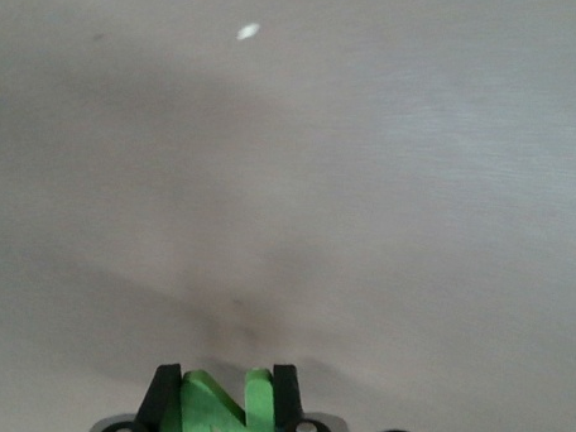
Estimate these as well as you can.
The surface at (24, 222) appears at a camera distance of 161 mm.
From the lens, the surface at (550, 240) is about 172 mm away.
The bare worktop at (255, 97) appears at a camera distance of 157 mm.
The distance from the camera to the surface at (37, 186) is 159 mm.
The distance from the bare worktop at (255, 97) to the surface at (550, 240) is 111 mm.
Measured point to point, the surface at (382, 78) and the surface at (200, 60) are 58 mm apart.
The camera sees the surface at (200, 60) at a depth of 154 mm.
